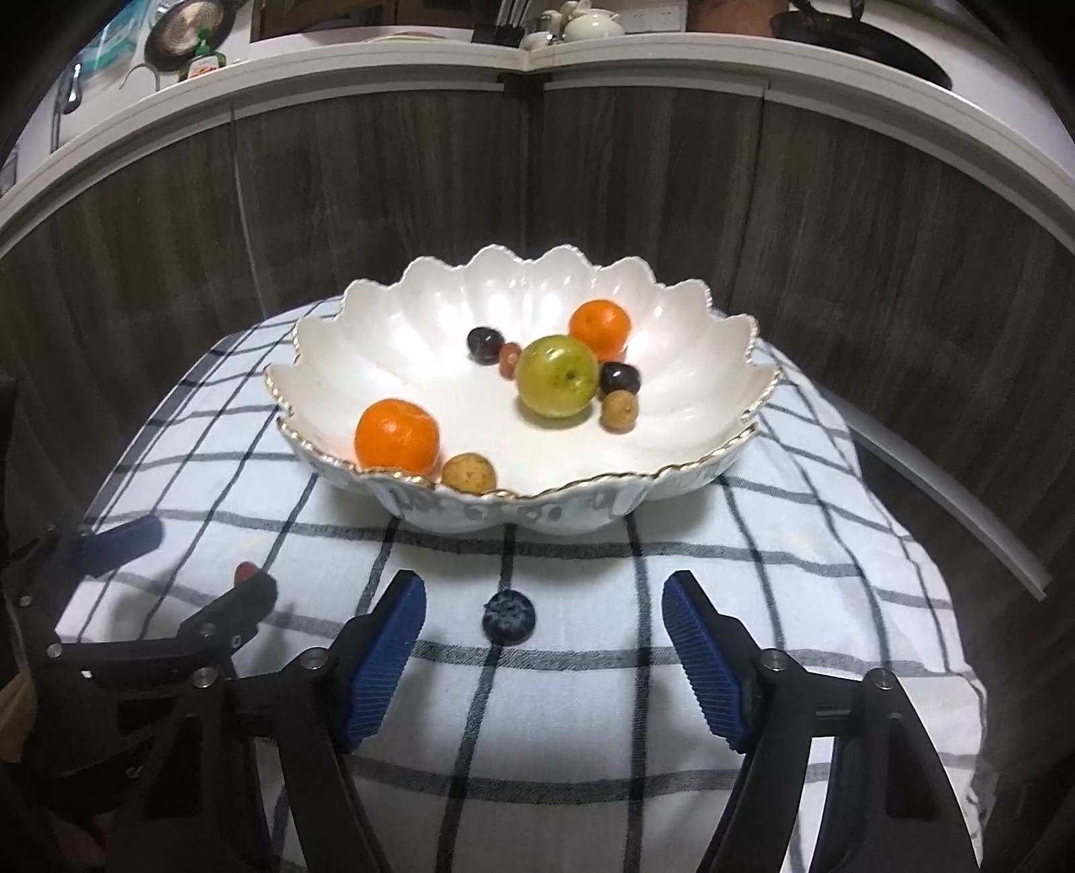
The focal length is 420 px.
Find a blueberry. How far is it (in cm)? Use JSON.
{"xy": [509, 616], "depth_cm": 15.0}
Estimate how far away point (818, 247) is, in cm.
32.0
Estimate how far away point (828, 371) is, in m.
0.382
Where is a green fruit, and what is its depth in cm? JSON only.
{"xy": [557, 374], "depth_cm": 21.8}
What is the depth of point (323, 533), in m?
0.188
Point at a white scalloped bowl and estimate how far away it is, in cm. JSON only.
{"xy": [397, 340], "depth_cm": 28.9}
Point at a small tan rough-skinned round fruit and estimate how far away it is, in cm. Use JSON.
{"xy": [468, 471], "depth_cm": 18.2}
